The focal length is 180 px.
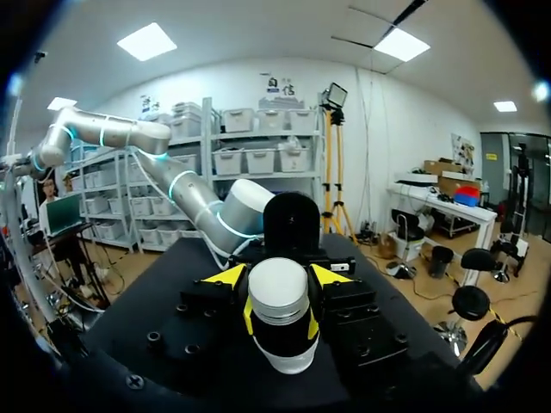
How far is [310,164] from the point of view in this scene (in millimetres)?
2177

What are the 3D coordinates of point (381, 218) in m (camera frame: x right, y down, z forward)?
(1.557, 0.234, 2.454)

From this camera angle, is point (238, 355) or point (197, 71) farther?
point (197, 71)

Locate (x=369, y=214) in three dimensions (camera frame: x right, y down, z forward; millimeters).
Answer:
(1314, 174, 2419)

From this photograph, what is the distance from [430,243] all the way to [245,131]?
246.7 cm

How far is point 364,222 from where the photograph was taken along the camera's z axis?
244.1 cm

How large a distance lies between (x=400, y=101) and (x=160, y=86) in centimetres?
371.3

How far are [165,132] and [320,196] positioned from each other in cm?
184.0

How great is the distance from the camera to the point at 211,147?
5.364 feet

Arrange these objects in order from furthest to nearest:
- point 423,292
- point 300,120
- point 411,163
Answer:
1. point 411,163
2. point 300,120
3. point 423,292

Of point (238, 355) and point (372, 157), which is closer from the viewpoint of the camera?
point (238, 355)

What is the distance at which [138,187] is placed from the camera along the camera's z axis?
5.983 ft

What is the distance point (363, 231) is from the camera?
2.418 metres

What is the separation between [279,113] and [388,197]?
189.1cm

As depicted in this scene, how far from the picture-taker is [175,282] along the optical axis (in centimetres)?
38.7

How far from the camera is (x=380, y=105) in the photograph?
2.102 m

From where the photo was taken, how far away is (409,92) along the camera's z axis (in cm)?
205.2

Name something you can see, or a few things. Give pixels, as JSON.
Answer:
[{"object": "cap", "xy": [277, 288]}]
